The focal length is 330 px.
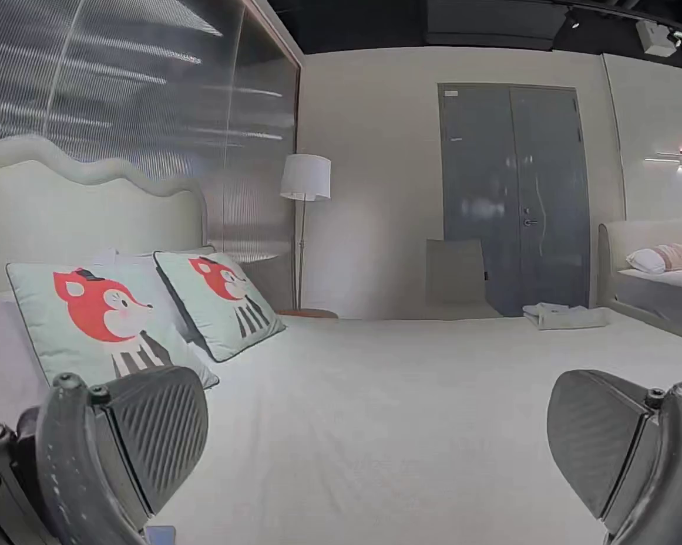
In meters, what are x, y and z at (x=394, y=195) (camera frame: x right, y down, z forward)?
(0.475, -0.686, 2.902)

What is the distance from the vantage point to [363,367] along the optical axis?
3.057ft

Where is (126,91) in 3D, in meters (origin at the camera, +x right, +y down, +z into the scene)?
(-0.917, -0.690, 1.064)

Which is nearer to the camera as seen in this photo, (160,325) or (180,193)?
(160,325)

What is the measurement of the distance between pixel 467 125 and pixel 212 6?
2.346 meters

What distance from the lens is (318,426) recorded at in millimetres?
623

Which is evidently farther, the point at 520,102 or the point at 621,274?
the point at 520,102

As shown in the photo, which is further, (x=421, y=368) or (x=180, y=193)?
(x=180, y=193)

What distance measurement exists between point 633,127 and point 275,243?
3.693 metres

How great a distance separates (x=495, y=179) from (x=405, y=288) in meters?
1.291

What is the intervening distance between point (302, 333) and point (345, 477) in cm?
82.1

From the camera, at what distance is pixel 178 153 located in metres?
1.472

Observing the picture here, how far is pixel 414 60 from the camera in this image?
2716 millimetres

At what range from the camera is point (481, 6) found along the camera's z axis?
1963mm

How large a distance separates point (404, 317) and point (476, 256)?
45.29 inches

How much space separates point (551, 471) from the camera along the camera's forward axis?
1.293 feet

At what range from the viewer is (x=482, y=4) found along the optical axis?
192.6 centimetres

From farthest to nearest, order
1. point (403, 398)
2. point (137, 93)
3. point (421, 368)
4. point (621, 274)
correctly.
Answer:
point (621, 274), point (137, 93), point (421, 368), point (403, 398)

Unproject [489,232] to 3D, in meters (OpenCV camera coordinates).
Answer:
(1.318, -0.337, 2.768)

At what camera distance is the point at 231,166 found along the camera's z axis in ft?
6.536

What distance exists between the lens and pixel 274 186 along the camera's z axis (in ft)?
8.728

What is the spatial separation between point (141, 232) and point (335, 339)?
857 millimetres

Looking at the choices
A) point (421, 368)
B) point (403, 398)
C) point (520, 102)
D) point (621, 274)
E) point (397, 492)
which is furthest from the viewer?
point (520, 102)
